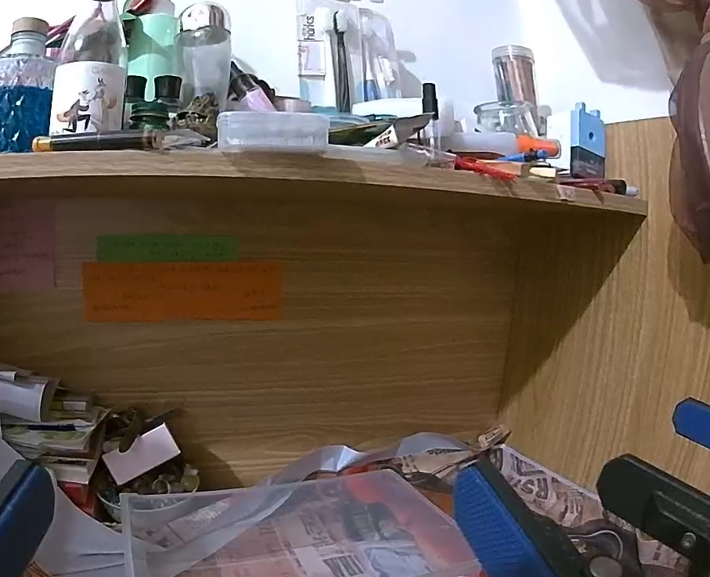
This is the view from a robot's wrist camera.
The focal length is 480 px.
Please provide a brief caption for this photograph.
Cluttered wooden desk with shelf

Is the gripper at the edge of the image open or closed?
Open

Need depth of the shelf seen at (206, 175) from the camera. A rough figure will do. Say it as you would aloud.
two hundred sixty-six millimetres

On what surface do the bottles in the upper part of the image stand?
They stand on a curved shelf with a light wood-grain finish.

